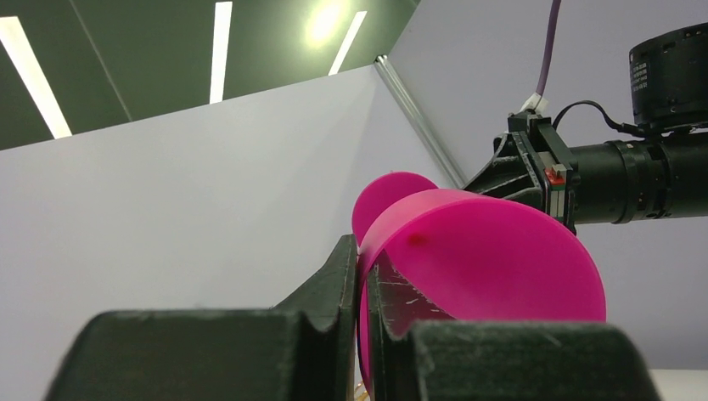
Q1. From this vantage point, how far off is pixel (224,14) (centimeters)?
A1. 182.7

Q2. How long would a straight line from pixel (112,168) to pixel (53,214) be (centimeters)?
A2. 12.1

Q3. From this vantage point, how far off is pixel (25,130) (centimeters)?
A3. 164.1

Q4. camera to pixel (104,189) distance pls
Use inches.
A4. 26.5

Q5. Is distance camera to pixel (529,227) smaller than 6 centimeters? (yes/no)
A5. no

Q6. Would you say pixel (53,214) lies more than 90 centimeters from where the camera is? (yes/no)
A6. no

